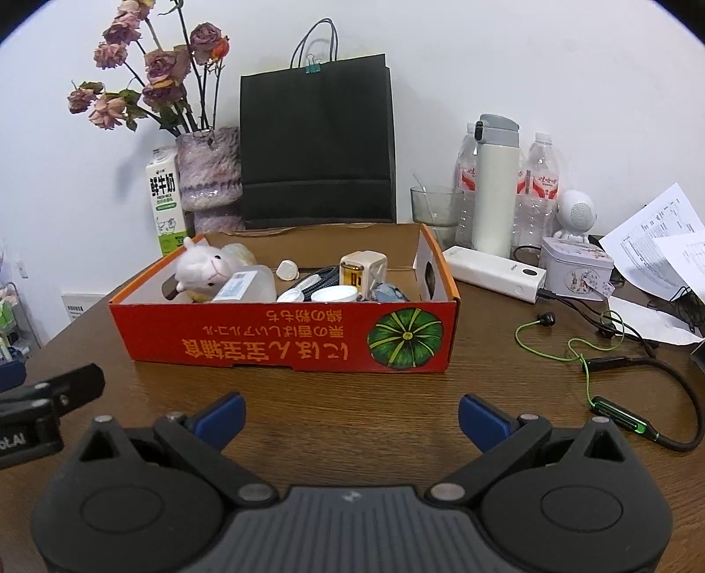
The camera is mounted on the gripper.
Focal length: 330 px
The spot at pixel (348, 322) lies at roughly 0.249 m from the camera.
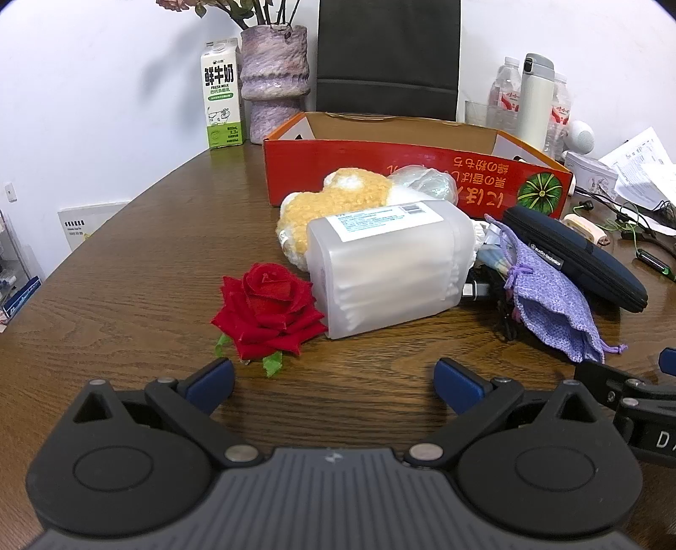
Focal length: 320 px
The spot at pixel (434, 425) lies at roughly 0.133 m from the camera.
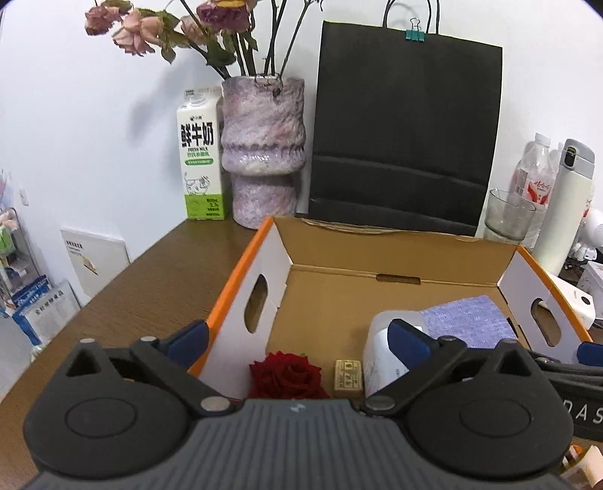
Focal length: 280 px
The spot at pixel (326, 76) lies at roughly 0.321 m from the camera.
